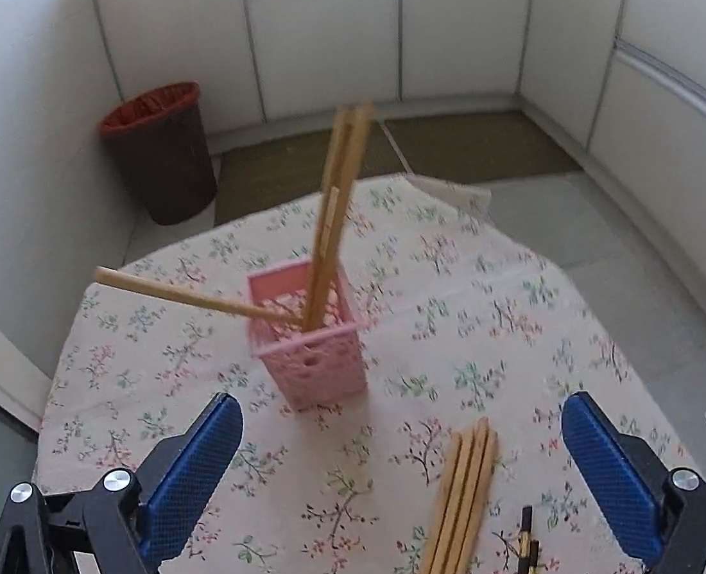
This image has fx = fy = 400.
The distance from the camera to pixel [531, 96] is 1.054 m.
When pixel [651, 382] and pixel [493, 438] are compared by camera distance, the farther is pixel [651, 382].
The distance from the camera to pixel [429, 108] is 1.155 m.
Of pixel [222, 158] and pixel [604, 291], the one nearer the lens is pixel [604, 291].
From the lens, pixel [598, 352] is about 0.324 m away.
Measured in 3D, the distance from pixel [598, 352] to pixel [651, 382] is 0.383 m.
